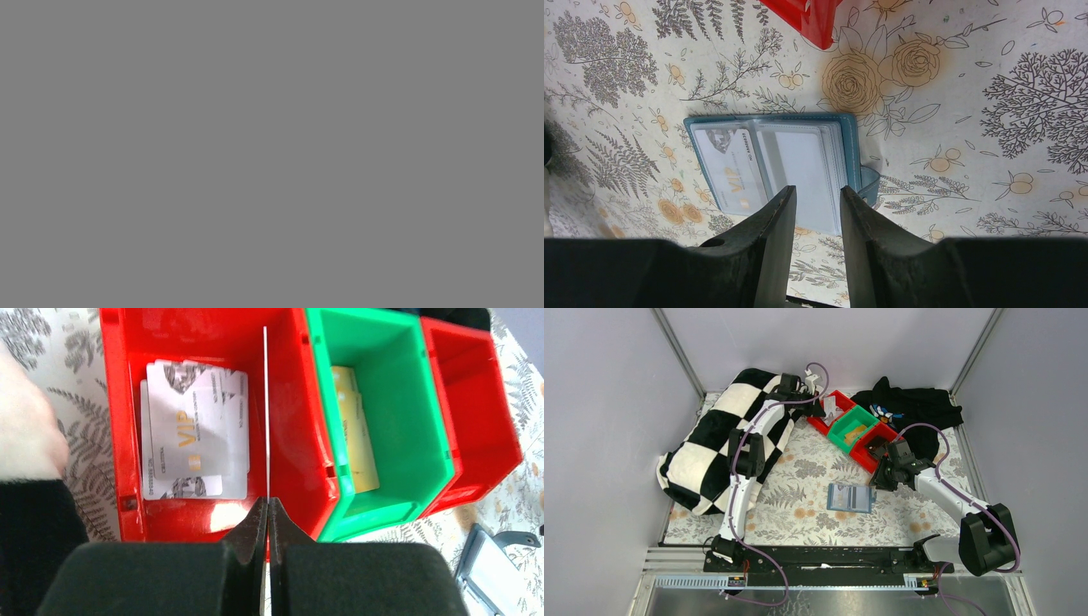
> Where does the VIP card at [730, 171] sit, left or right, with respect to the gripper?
Left, no doubt.
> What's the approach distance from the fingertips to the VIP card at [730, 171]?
Roughly 65 mm.
